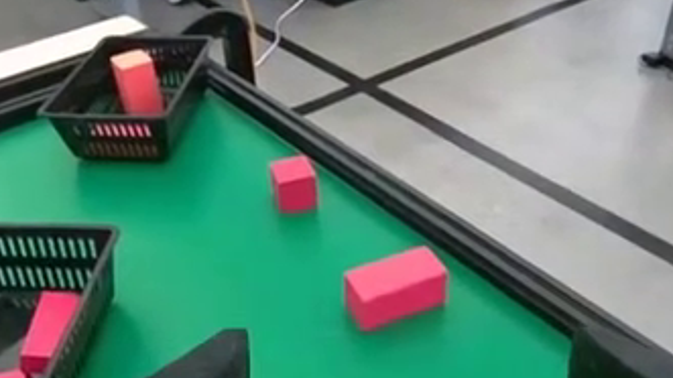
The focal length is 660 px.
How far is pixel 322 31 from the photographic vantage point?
2883 millimetres

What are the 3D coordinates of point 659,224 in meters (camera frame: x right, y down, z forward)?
(0.895, 0.100, 1.794)

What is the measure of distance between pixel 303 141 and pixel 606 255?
1360 millimetres

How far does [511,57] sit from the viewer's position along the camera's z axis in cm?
263.3

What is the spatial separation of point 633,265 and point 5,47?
2.56 meters

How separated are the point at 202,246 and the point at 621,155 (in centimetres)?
188.0

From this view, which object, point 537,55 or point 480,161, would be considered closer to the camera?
point 480,161

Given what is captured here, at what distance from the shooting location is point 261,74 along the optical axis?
8.493 feet

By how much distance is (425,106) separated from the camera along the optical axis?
2340mm

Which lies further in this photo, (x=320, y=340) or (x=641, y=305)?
(x=641, y=305)

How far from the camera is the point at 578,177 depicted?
197.3 centimetres

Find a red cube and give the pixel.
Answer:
(293, 179)

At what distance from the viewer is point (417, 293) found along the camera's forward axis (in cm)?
41.4

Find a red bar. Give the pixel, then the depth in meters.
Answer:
(393, 287), 0.405 meters

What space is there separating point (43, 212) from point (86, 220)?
40 mm

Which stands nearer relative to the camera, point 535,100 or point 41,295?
point 41,295

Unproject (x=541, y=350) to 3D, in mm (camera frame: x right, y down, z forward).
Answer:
(126, 99, 394)

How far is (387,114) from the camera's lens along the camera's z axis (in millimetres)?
2292

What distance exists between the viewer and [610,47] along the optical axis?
268.7 centimetres
